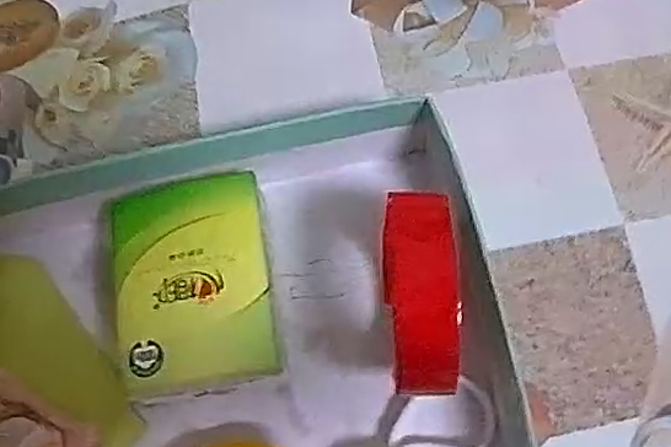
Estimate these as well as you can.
How much jaw opening does the red tape roll at (x=419, y=247) require, in mm? Roughly is fine.
Answer: 18 millimetres.
how far away is the red tape roll at (x=419, y=247) from the camera in this shot
A: 104 millimetres
B: 181 millimetres
Answer: B: 181 millimetres
Longest side of the red tape roll at (x=419, y=247) — how long?
A: 17 millimetres
B: 51 millimetres
C: 30 millimetres
D: 88 millimetres
Answer: B: 51 millimetres
